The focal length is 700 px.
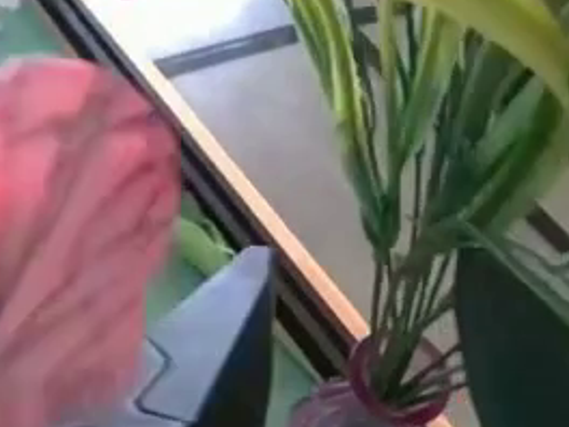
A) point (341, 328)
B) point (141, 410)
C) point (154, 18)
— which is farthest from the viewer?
point (154, 18)

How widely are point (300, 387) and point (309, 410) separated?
0.069 meters

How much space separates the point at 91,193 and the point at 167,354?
18 mm

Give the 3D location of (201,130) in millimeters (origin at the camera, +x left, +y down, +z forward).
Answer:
(53, -54, 454)

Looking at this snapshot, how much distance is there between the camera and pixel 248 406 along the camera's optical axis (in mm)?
83

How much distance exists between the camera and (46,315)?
70 millimetres

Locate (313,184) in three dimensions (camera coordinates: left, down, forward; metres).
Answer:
(-0.069, -0.069, 1.618)

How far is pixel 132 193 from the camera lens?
0.251 feet

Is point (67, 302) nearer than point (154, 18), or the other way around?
point (67, 302)

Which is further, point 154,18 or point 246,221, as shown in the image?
point 154,18

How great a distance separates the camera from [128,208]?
0.076 m

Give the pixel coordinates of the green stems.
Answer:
(382,214)

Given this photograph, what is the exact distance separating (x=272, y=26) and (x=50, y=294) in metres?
1.943

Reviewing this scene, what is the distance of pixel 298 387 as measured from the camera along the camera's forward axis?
0.362 m

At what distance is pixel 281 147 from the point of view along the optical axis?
167.1cm

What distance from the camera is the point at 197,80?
1.750m

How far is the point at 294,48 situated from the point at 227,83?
25.8cm

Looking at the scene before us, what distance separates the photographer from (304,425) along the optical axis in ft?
0.967
